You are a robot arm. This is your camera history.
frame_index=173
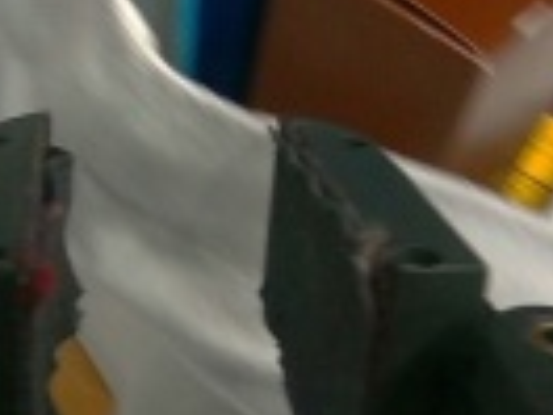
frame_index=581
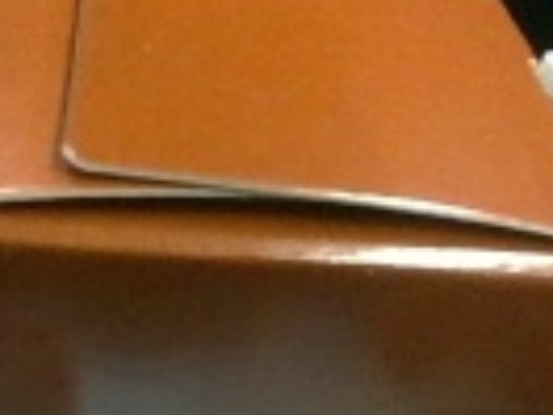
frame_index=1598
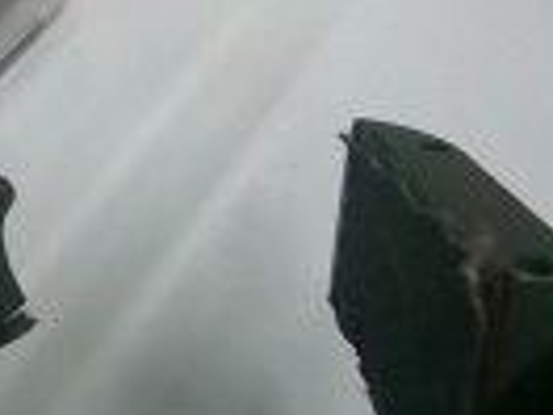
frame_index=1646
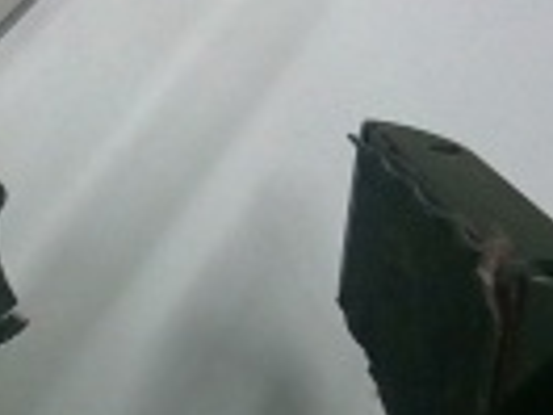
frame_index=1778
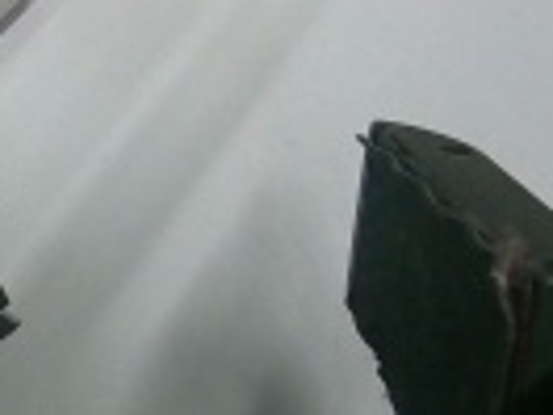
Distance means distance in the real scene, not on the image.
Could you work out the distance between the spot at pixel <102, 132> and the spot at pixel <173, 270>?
1.0 inches
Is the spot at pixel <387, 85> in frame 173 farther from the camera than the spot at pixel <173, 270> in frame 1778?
Yes
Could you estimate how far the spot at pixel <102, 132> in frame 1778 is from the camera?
5.4 inches
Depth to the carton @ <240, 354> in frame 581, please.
2.6 inches
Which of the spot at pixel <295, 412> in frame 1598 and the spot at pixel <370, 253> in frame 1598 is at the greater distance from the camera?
The spot at pixel <295, 412> in frame 1598
